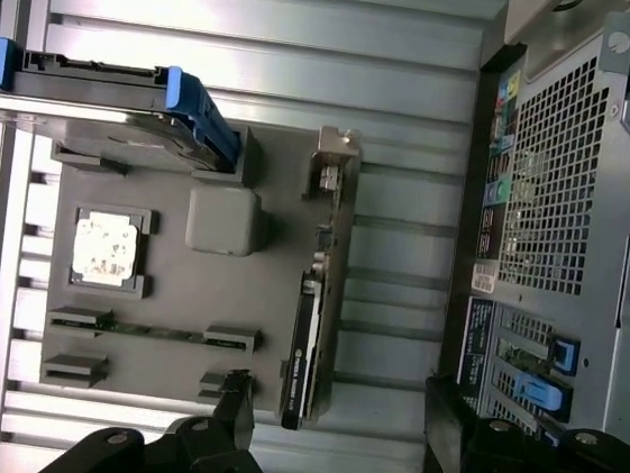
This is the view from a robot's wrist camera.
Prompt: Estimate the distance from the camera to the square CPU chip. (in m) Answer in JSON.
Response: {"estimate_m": 0.307}

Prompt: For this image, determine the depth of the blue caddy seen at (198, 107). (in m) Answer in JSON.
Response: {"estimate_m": 0.182}

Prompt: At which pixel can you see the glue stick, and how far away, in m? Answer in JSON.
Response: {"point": null, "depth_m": null}

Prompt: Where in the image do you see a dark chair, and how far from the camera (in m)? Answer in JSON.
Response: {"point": null, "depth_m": null}

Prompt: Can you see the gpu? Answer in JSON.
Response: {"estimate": true}

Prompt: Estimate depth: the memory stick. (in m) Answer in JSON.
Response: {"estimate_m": 0.303}

